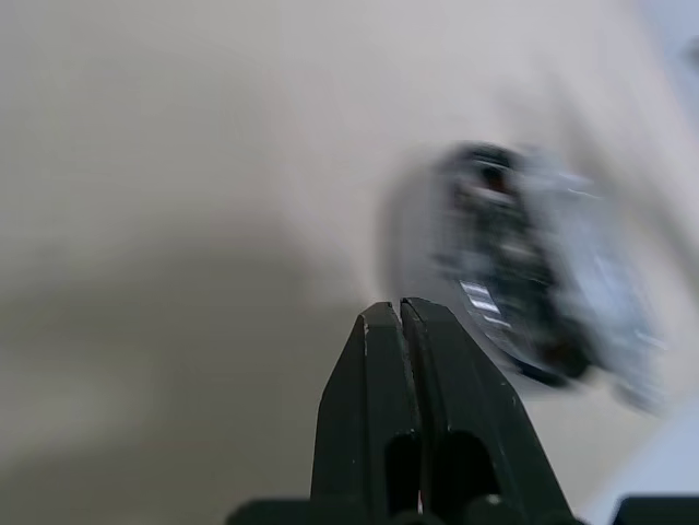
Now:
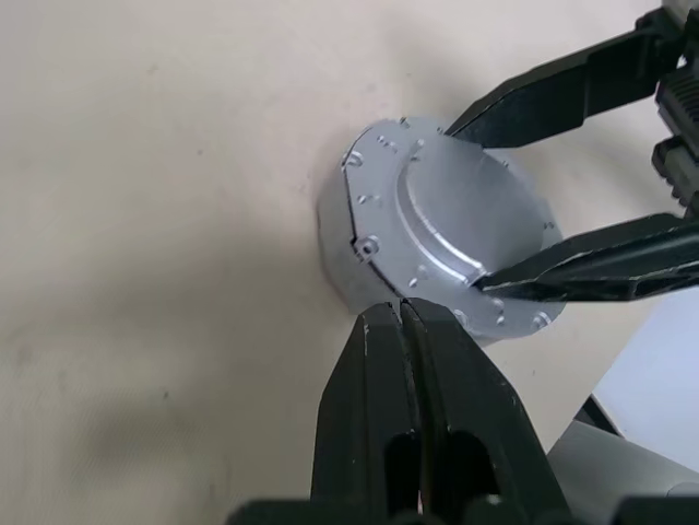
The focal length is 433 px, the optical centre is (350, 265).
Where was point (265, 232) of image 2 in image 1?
[330, 216]
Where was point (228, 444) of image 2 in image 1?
[230, 424]
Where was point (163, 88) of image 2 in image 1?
[275, 41]
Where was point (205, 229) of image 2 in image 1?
[275, 188]
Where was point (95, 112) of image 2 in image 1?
[206, 33]
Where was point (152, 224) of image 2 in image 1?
[224, 161]
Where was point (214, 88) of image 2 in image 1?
[321, 63]
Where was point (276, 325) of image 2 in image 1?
[315, 313]
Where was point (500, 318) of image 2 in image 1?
moved
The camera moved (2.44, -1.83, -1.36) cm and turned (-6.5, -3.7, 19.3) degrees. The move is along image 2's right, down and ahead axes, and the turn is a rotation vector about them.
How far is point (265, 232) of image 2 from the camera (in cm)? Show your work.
Same point in image 1: (330, 216)
Lens distortion: small
Without the rotation = (330, 216) rotated by (6.5, 3.7, -19.3) degrees = (334, 171)
Shift in x = 334 − 265 = 69 px
Pixels from centre = 334 − 350 = -16 px
Depth = (focal length × move right − pixels from centre × move ahead) / shift = (433 × 2.44 − (-16) × (-1.36)) / 69 = (1056.52 − 21.76) / 69 = 1034.76 / 69 = 15.0 cm
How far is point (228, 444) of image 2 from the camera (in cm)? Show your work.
Same point in image 1: (230, 424)
Lens distortion: small
Without the rotation = (230, 424) rotated by (6.5, 3.7, -19.3) degrees = (311, 394)
Shift in x = 311 − 228 = 83 px
Pixels from centre = 311 − 350 = -39 px
Depth = (focal length × move right − pixels from centre × move ahead) / shift = (433 × 2.44 − (-39) × (-1.36)) / 83 = (1056.52 − 53.04) / 83 = 1003.48 / 83 = 12.1 cm
